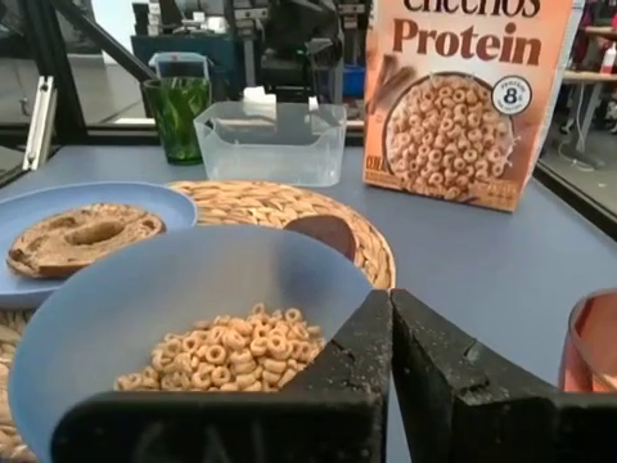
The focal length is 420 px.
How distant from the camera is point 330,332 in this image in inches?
9.87

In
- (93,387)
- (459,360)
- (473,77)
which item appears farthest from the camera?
(473,77)

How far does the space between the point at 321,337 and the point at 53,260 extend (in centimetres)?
22.0

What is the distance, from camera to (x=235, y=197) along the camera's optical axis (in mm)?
496

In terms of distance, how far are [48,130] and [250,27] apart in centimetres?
36.3

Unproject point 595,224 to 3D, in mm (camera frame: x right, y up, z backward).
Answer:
(327, 8, -443)

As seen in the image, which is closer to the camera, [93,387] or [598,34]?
[93,387]

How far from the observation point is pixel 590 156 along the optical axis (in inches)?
124.68

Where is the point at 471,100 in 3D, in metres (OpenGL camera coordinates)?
(0.185, 0.148, -0.457)

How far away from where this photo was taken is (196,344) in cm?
23.9

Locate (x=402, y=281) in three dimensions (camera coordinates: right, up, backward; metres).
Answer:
(0.082, -0.043, -0.355)

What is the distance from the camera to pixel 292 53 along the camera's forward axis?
64.4 cm

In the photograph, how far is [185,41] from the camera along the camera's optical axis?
2517 millimetres

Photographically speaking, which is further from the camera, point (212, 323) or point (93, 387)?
point (212, 323)

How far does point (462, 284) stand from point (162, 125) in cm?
44.6

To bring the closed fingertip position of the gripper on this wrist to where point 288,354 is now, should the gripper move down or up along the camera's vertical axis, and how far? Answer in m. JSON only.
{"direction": "down", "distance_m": 0.045}

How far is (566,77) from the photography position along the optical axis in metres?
2.75

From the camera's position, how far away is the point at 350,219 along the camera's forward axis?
44.6cm

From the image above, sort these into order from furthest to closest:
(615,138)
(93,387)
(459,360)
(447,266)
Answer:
1. (615,138)
2. (447,266)
3. (93,387)
4. (459,360)

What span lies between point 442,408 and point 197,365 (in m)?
0.18

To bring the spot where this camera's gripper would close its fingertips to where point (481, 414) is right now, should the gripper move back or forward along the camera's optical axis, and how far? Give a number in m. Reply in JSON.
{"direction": "back", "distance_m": 0.060}

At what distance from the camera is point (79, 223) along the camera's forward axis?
382 mm

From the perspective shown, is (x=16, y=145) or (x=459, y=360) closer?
(x=459, y=360)

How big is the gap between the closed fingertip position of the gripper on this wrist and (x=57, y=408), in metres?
0.17

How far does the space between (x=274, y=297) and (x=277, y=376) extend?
2.86 inches

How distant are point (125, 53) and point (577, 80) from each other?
10.206ft

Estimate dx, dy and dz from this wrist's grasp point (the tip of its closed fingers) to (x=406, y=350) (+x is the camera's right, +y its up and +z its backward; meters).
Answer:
(-0.001, -0.004, 0.027)
